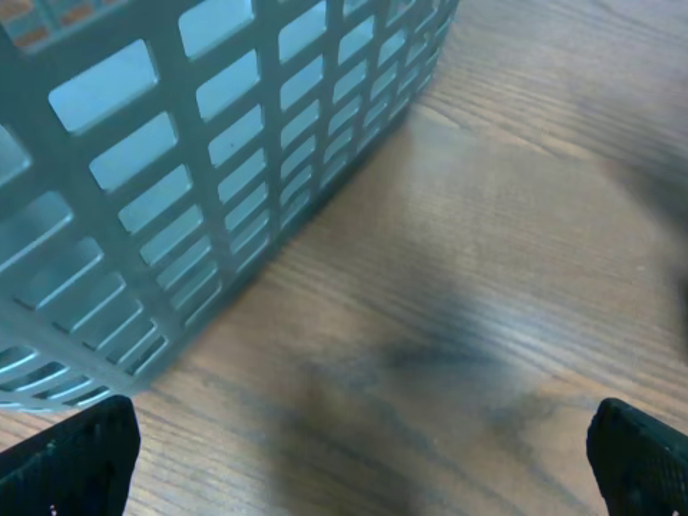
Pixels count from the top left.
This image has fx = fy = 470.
The camera is separated from the spot at (334, 254) by 29.7 cm.
The camera is separated from the spot at (581, 56) by 41.4 cm.
The camera is separated from the spot at (215, 361) by 26.0 cm.
The camera is separated from the spot at (310, 252) by 29.7 cm.
